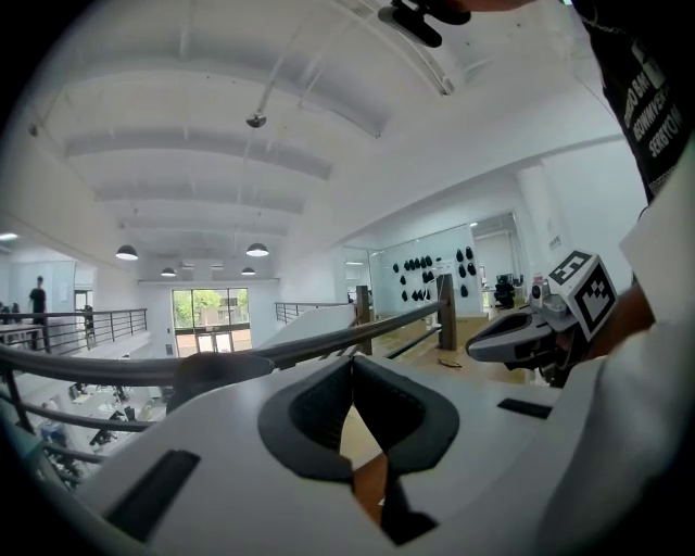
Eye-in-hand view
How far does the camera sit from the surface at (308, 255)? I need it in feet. Estimated at 14.3 feet.
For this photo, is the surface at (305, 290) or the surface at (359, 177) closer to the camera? That's the surface at (359, 177).
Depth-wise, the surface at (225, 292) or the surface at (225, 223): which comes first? The surface at (225, 223), I think.
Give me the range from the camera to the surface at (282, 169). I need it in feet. Roughly 9.3 feet from the viewpoint.
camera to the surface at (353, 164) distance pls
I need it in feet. Roughly 8.5 feet.
